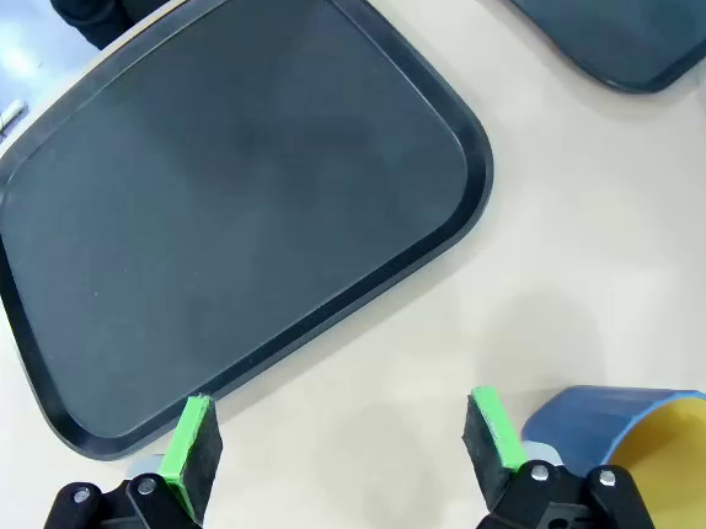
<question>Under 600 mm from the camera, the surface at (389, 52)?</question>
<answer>yes</answer>
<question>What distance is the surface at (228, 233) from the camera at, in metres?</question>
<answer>Depth: 0.265 m.</answer>
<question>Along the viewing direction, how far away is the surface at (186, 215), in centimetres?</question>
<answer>About 26.9 cm from the camera.</answer>
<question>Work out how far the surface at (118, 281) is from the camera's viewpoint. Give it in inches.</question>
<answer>The depth is 10.5 in.</answer>
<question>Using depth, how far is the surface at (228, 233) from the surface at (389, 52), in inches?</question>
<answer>Straight line: 6.3 in.</answer>
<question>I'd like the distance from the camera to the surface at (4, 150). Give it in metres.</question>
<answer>About 0.302 m from the camera.</answer>
